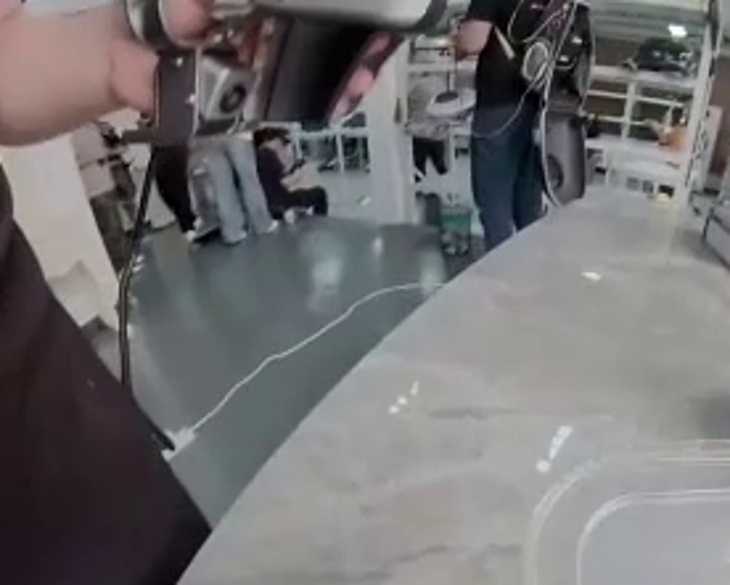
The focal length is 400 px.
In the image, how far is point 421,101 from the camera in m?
3.158

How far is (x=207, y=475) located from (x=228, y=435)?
179mm

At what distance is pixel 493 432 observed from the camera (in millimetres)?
276

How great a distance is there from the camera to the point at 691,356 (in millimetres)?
304

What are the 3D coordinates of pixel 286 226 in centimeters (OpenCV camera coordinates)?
(-67.0, -56.6, 382.3)

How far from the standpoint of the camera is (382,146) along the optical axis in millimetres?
3279

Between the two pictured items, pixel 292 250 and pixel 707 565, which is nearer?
pixel 707 565

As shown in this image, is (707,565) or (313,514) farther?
(313,514)

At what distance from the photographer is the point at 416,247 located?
2880mm

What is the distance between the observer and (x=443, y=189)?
3.635m

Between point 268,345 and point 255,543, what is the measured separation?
1.803 m

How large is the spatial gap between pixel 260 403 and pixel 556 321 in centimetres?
142.9

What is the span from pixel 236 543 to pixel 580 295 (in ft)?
1.426

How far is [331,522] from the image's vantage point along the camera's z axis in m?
0.242

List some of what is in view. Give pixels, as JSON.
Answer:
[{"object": "clear container", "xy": [704, 554]}]

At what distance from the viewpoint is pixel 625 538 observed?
167mm

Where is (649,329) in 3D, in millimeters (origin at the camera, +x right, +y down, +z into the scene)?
(296, 23, 358)

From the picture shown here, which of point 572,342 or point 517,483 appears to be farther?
point 572,342
